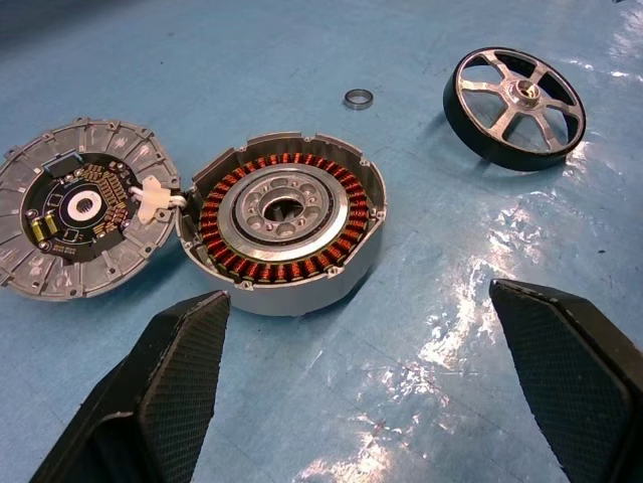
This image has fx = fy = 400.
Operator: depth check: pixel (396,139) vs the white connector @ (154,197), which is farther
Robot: pixel (396,139)
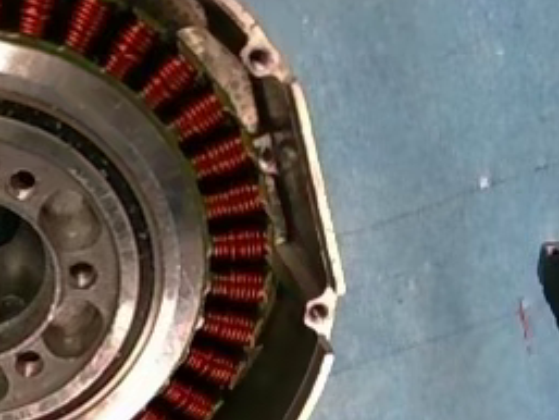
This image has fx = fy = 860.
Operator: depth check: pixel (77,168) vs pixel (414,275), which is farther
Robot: pixel (414,275)
